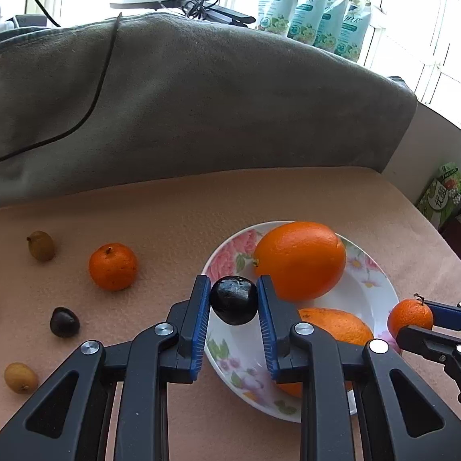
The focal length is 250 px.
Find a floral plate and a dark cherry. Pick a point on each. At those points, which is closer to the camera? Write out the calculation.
Floral plate: pixel (364, 291), depth ≈ 20.3 cm
Dark cherry: pixel (233, 295), depth ≈ 10.9 cm
Compare the depths: 10.9 < 20.3
Closer: dark cherry
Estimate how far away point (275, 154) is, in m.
0.317
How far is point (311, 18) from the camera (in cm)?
34.2
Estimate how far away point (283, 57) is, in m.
0.220
